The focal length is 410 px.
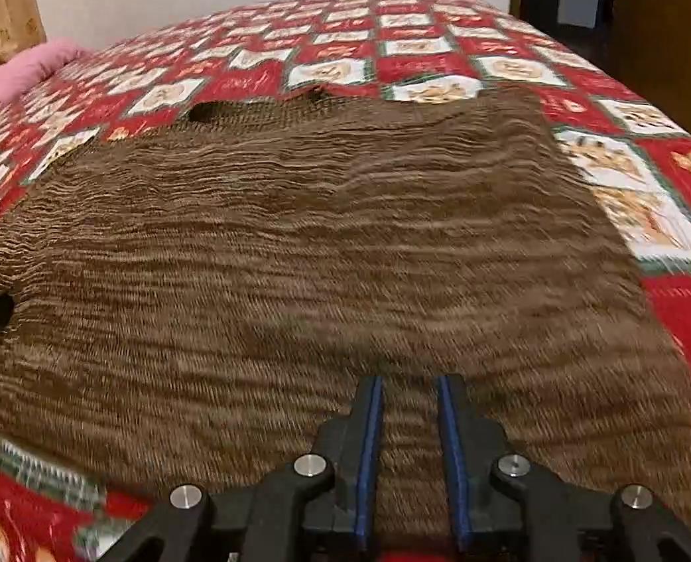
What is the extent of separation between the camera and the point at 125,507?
0.10m

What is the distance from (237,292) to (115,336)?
2.25 inches

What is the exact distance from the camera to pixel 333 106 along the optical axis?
262 mm

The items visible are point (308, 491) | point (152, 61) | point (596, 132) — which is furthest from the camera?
point (152, 61)

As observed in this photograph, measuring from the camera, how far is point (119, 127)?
356 mm

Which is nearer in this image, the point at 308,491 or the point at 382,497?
the point at 308,491

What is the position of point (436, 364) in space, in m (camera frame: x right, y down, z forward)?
(0.027, 0.026, 0.120)

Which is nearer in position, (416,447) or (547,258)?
(416,447)

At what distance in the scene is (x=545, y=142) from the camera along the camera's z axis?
18.9cm

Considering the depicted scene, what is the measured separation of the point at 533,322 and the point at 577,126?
21.1 centimetres

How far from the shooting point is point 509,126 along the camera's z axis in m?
0.19

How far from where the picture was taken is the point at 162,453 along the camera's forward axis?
11.7cm

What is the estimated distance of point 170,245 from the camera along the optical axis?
0.17 m

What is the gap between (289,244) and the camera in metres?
0.17

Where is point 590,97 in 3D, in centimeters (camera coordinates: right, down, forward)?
(21.8, -17.1, 29.6)

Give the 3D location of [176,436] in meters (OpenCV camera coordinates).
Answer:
(-0.058, 0.051, 0.122)

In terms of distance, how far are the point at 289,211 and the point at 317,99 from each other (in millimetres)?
146

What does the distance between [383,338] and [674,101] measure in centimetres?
237.8

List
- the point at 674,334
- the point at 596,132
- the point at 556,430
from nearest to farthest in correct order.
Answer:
the point at 556,430 → the point at 674,334 → the point at 596,132

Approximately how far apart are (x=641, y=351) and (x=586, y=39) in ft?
13.70

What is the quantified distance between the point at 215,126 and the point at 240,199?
14.6cm

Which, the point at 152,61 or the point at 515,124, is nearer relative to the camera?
the point at 515,124

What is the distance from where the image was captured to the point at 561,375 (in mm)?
104
